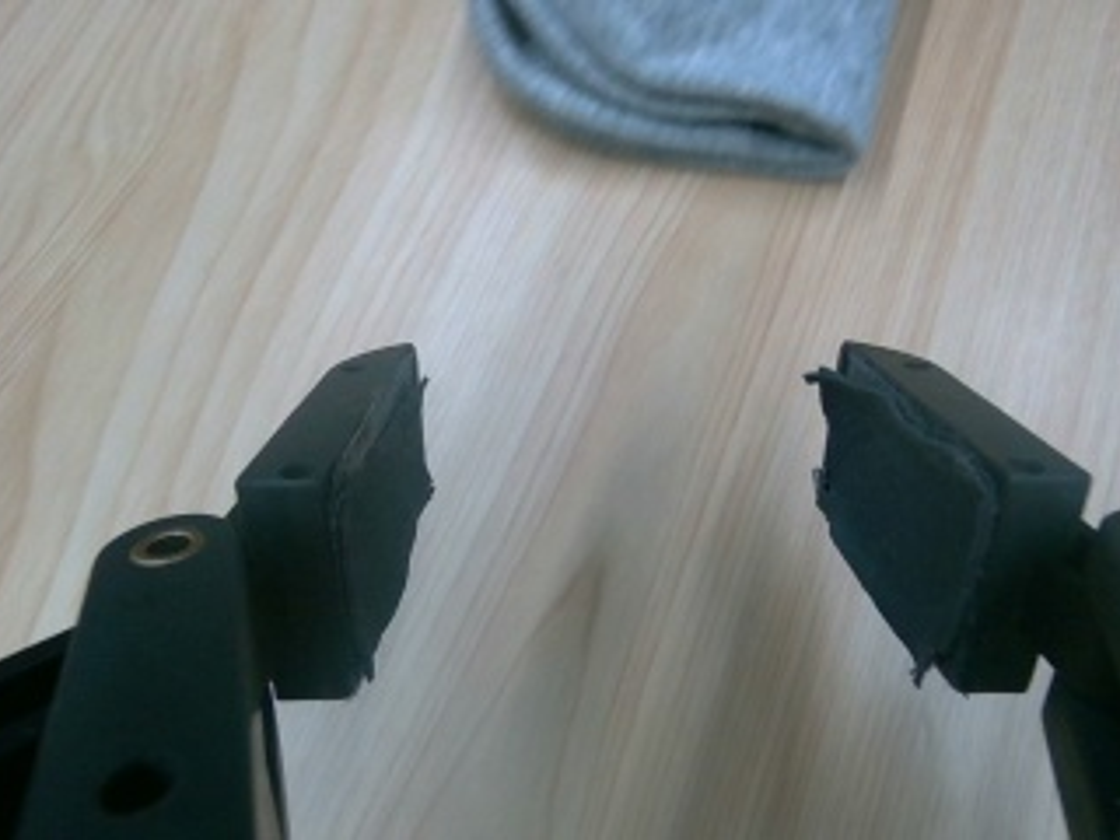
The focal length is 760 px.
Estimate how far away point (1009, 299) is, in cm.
13.7
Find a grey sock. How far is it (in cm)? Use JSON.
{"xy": [708, 82], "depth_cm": 14.4}
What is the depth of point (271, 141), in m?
0.179
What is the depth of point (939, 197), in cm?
14.7
